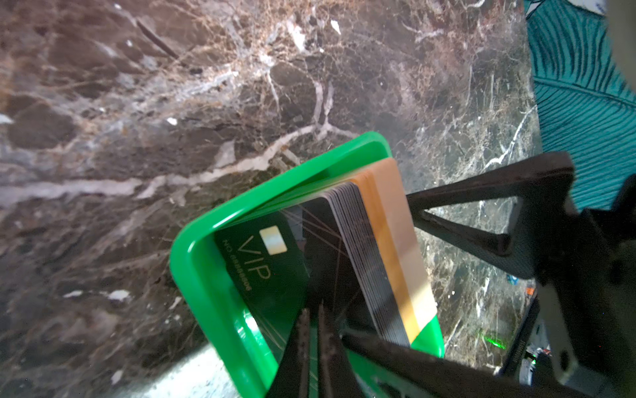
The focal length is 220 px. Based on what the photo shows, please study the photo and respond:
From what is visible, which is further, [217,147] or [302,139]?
[302,139]

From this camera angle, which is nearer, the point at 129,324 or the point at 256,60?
the point at 129,324

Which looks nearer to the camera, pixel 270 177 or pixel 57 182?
pixel 57 182

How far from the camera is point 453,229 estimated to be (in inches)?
5.43

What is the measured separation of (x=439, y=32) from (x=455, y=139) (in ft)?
0.301

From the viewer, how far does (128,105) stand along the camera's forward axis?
87 mm

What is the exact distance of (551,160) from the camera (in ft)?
0.344

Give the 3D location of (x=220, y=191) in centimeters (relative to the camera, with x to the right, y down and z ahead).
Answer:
(-4.3, 0.0, 10.4)

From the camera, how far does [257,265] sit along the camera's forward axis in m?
0.099

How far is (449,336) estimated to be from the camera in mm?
212

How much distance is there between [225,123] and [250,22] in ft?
0.165

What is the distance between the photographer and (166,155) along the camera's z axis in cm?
9.3

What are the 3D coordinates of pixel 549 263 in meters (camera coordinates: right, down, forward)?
(0.126, 0.035, 0.117)

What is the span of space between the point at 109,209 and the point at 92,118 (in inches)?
1.24

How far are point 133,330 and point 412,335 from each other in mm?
120

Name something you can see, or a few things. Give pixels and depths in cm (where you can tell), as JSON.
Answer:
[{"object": "black VIP card", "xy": [265, 269], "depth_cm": 9.8}, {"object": "green tray", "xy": [196, 275]}]

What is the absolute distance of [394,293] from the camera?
0.098 m

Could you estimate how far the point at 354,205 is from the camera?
86 mm
